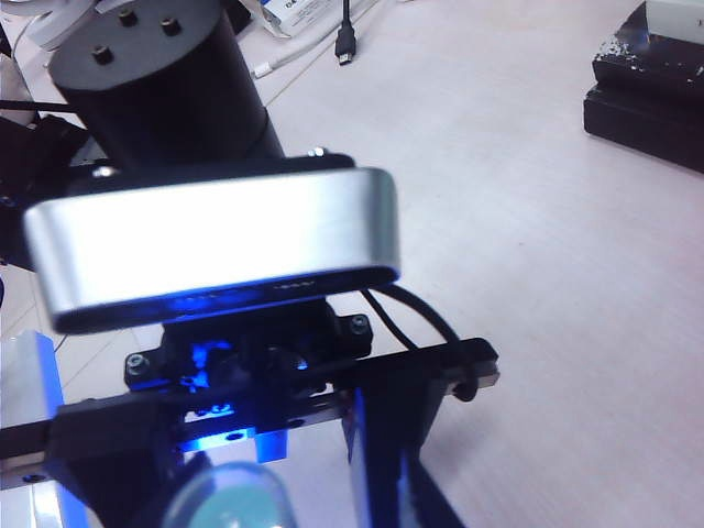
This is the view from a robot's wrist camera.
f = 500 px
So how far away from us is the surface at [42, 261] in this picture? No need to be exact. 9 centimeters from the camera.
How far apart, point to point, are the surface at [344, 378] and the surface at [21, 201]? No need to be exact. ~16 centimeters
Going by depth from the camera, is the surface at [681, 30] the nearer one relative to the surface at [21, 201]? (Y/N) N
Which one's nearer, the surface at [543, 81] or the surface at [344, 378]? The surface at [344, 378].
closer to camera: the surface at [344, 19] or the surface at [121, 240]? The surface at [121, 240] is closer.
What's the as-the-crow-flies distance from the surface at [681, 30] to the surface at [121, 240]? No need to be exact. Somewhere around 29 centimeters.
